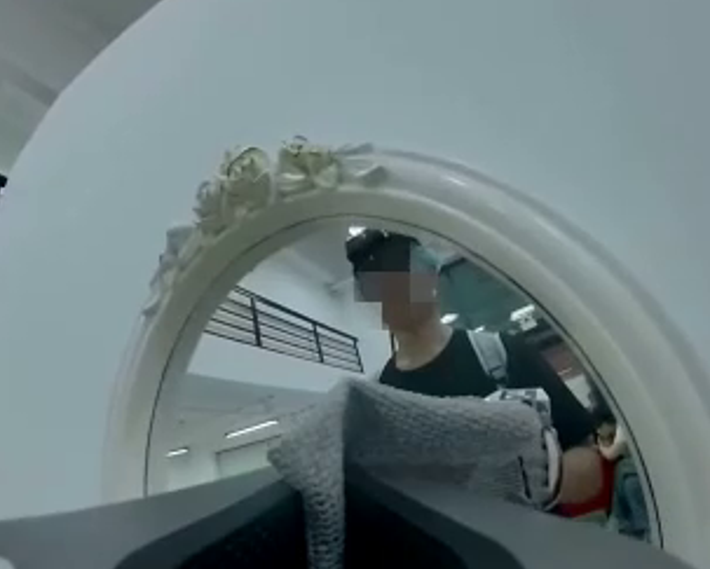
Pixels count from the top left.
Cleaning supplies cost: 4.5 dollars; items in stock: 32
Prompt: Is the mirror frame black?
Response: No, the frame is white or cream.

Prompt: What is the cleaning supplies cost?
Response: 4.5 dollars

Prompt: Which has more distance from the camera: the grey cloth located at [359, 453] or point [144, 462]?
Response: point [144, 462]

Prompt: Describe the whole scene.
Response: A grey cloth is held up in front of a round-topped mirror with a pale frame decorated with flowers. The mirror reflects a person in a dark top with something strapped to their head, their face blurred out. A dark railing and ceiling lights also show in the reflection.

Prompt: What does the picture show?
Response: It shows a gripper holding a piece of fabric near an ornate mirror that reflects a person indoors.

Prompt: Which of these is closer to the viewer: point [174, 263] or point [495, 188]?
Response: point [495, 188]

